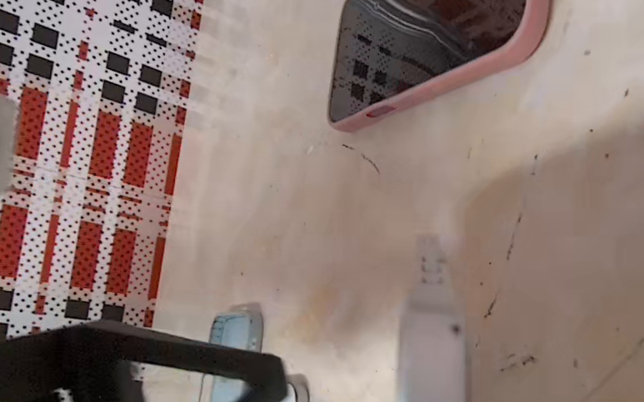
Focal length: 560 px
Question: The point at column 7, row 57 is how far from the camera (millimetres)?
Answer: 655 mm

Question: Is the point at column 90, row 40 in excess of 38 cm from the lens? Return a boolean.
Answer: true

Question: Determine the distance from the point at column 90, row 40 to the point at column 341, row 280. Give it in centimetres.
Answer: 51.4 cm

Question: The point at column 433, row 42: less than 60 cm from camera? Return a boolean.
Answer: true

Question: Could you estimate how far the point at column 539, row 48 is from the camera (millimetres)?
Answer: 201 mm

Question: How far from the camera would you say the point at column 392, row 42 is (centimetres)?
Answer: 27.5 cm

